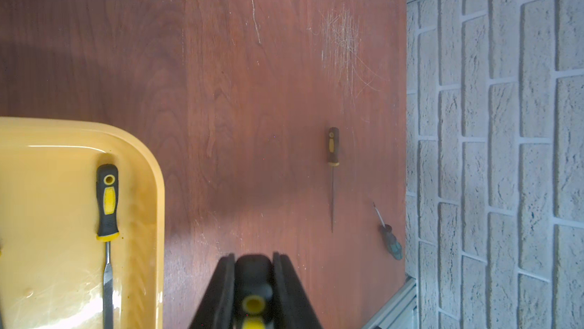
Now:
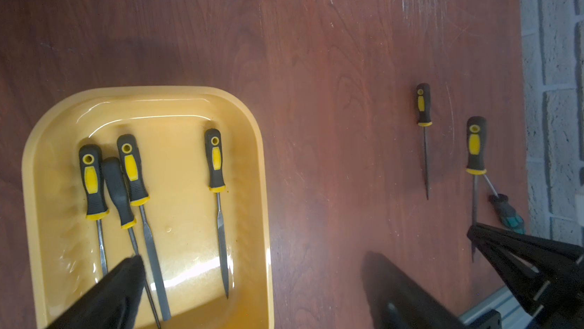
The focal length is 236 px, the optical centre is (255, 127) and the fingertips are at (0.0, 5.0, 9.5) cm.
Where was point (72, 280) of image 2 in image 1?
out of view
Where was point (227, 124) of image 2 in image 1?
[128, 160]
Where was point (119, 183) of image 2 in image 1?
out of view
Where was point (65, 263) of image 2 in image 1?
out of view
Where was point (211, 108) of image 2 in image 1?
[109, 141]
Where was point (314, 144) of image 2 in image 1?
[230, 182]
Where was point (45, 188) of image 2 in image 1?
out of view
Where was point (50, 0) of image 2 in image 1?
out of view
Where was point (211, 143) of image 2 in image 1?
[104, 183]
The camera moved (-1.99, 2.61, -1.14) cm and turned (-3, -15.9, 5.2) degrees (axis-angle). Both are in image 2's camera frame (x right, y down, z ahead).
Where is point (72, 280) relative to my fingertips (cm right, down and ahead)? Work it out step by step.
Same point in image 1: out of view, so can't triangulate
Depth ~ 18.5 cm
Right of the camera ~ -14.4 cm
Down from the camera ~ 11.3 cm
Offset = (right, down, depth) - fingertips = (-14.4, 11.3, 18.5) - (0.0, 5.0, 9.5) = (-14.4, 6.3, 9.0) cm
Between the fingers? no
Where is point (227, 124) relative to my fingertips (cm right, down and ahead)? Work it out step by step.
Same point in image 1: (128, 160)
Lens distortion: small, but non-square pixels can throw off triangulation
Depth ~ 25.2 cm
Right of the camera ~ -3.1 cm
Down from the camera ~ -0.2 cm
Offset = (right, down, depth) - fingertips = (-3.1, -0.2, 25.2) - (0.0, 5.0, 9.5) = (-3.1, -5.2, 15.7) cm
Between the fingers? no
